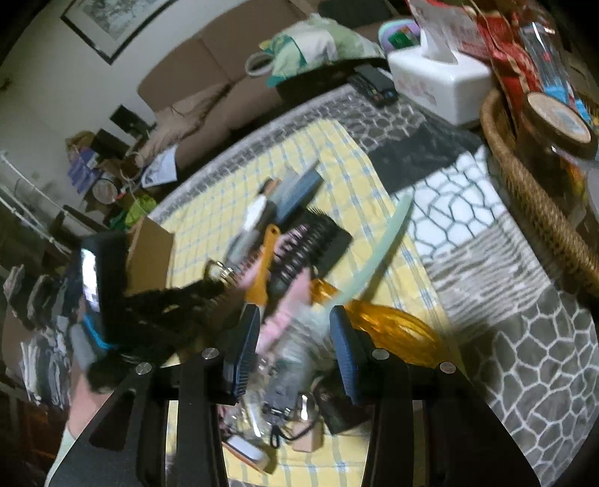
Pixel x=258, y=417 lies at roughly 7.6 inches from the camera.
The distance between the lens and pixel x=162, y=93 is 43.9 inches.
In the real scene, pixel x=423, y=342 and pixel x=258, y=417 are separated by 7.0 inches, point to point.
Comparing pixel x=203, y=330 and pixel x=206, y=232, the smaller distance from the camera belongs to pixel x=203, y=330.
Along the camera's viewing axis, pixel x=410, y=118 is 11.3 inches out.
